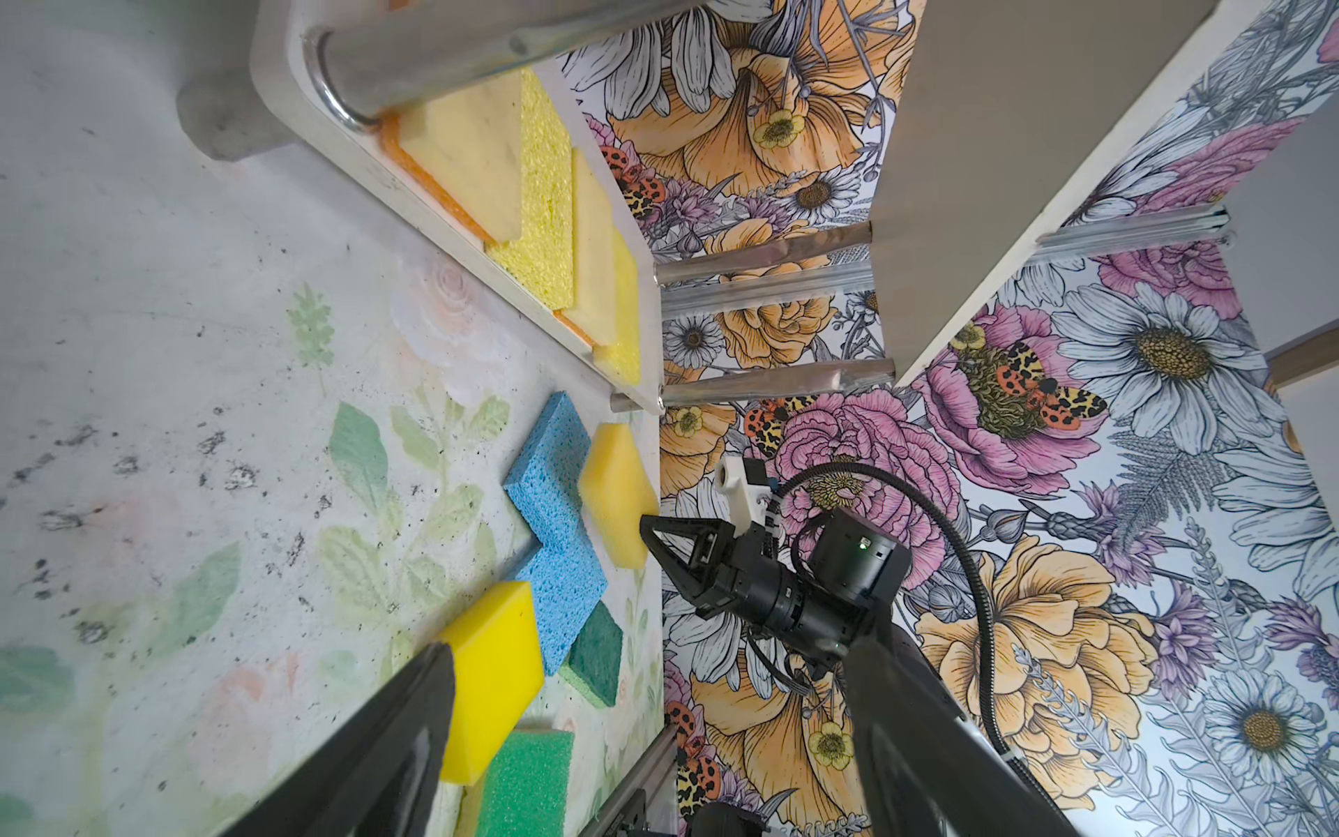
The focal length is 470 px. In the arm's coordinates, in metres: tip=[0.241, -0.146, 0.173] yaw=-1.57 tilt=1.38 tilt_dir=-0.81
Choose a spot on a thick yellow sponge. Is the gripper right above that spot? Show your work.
Thick yellow sponge: pixel (490, 637)
Spot straight below the gripper: (96, 633)
Offset right in the image ≈ 0.163 m
Offset up in the image ≈ -0.025 m
Image right, in the arm's axes = (cos(yaw), sin(yaw)) = (cos(-1.57), sin(-1.57)) = (0.001, -1.000)
Image up, in the arm's axes = (-sin(yaw), cos(yaw)) = (1.000, 0.001)
Move = offset right · image right + offset up · image up = 0.163 · (0.001, -1.000) + (-0.025) · (1.000, 0.001) = (-0.025, -0.163) m
Target = tip + move = (0.241, -0.146) + (-0.025, -0.163) = (0.216, -0.309) m
Distance to move = √((-0.025)² + (-0.163)²) = 0.165 m
Lined up (within 0.02 m)? 0.165 ≥ 0.02, so no
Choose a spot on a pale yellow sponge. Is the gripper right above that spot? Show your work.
Pale yellow sponge: pixel (537, 257)
Spot straight below the gripper: (96, 633)
Offset right in the image ≈ 0.105 m
Offset up in the image ≈ 0.169 m
Image right, in the arm's axes = (cos(yaw), sin(yaw)) = (cos(-1.57), sin(-1.57)) = (0.001, -1.000)
Image up, in the arm's axes = (-sin(yaw), cos(yaw)) = (1.000, 0.001)
Move = offset right · image right + offset up · image up = 0.105 · (0.001, -1.000) + 0.169 · (1.000, 0.001) = (0.169, -0.105) m
Target = tip + move = (0.241, -0.146) + (0.169, -0.105) = (0.410, -0.251) m
Distance to move = √(0.169² + (-0.105)²) = 0.199 m
Lined up (within 0.02 m)? 0.199 ≥ 0.02, so no
